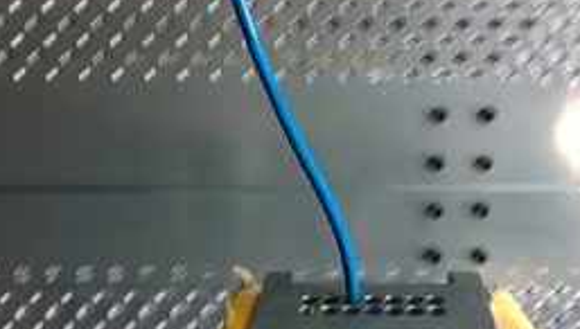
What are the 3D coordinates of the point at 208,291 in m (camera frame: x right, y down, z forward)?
(-0.053, 0.084, 0.448)

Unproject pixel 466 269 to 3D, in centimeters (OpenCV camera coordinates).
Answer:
(11.5, 6.8, 43.2)

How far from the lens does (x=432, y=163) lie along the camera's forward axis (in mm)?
427

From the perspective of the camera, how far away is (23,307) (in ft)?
1.506

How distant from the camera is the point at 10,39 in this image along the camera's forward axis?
442mm

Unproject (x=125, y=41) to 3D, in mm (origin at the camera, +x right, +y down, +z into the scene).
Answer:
(-99, -74, 436)

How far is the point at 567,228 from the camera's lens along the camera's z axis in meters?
0.424

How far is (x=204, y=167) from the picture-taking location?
440 millimetres

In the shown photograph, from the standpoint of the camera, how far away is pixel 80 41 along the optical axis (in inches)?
17.33

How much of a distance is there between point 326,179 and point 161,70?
0.397ft

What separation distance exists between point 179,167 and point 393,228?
0.142 m

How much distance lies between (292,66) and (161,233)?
13.6cm

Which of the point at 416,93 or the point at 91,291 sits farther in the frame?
the point at 91,291

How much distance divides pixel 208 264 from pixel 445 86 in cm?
19.0

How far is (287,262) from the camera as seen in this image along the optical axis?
0.442m

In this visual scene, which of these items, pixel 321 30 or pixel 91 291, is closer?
pixel 321 30

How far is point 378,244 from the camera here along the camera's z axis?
436mm

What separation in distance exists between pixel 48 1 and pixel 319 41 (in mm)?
164

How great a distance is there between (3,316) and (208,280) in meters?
0.136

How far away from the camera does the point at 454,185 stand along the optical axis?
0.427m
